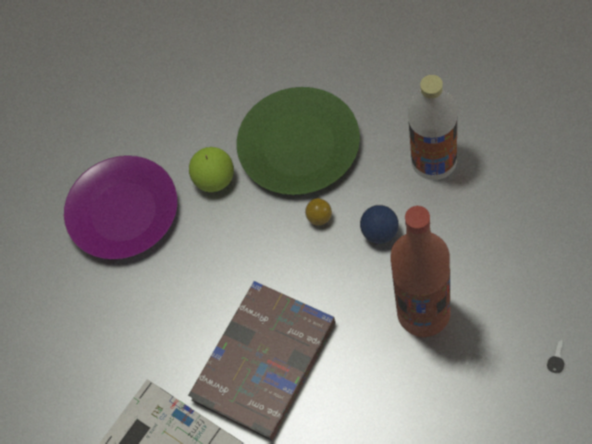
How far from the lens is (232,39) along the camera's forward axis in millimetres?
1891

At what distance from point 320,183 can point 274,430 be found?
15.08 inches

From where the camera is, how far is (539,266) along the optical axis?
164.6 cm

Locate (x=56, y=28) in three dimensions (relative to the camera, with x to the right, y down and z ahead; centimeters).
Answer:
(-40.3, -32.7, 194.6)

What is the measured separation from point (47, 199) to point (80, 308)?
0.199 metres

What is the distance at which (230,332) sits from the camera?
64.35 inches

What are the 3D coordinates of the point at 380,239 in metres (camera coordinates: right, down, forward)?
(0.122, 0.025, 1.658)

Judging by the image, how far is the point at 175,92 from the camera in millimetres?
1857

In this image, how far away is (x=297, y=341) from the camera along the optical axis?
1616 mm

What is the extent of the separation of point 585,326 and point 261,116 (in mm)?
587

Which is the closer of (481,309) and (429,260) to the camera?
(429,260)

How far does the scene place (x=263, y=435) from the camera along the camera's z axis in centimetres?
158.5

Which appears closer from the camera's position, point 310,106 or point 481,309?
point 481,309

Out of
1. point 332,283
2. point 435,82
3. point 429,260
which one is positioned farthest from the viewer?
point 332,283

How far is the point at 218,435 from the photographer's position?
1.557 meters

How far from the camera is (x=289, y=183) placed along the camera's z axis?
1.743 m

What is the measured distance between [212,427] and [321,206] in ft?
1.179
